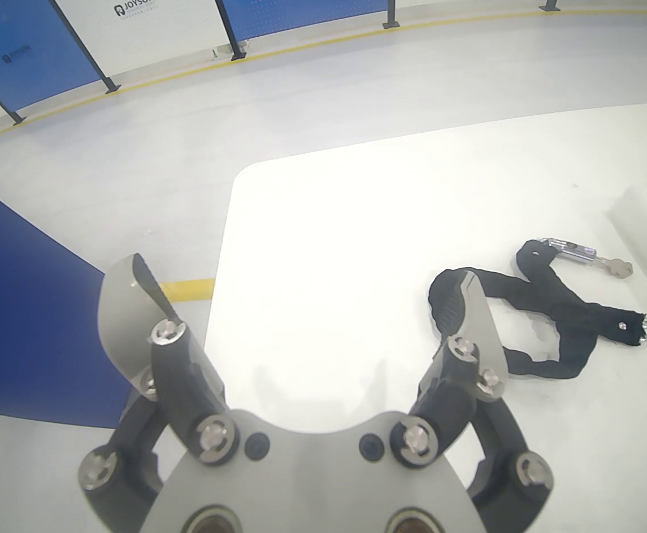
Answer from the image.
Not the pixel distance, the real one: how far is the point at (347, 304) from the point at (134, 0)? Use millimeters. 3340 mm
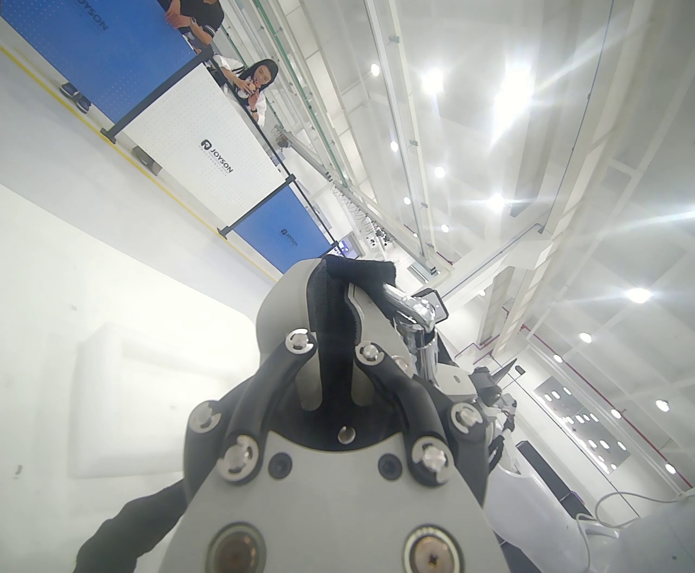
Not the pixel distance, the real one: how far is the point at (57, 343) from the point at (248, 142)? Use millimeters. 2871 mm
